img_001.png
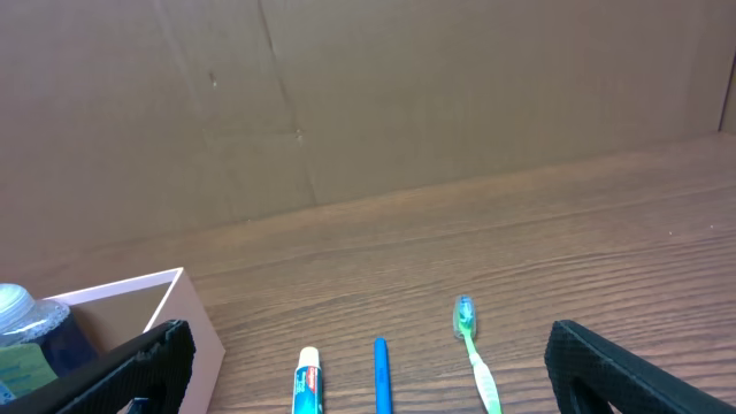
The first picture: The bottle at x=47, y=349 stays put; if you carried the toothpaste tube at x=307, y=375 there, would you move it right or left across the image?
Left
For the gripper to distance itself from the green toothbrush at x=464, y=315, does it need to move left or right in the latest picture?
Left
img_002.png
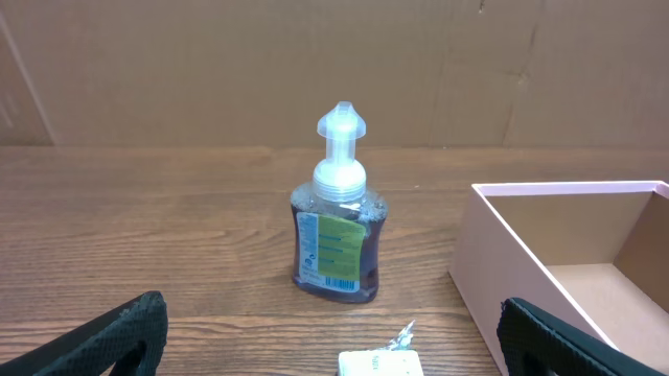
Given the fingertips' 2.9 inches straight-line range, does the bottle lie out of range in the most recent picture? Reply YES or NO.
YES
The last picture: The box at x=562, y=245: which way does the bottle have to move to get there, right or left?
Right
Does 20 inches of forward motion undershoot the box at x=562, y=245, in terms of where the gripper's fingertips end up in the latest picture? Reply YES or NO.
NO
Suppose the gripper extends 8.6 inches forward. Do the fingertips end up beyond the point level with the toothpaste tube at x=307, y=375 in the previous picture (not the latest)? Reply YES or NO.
YES
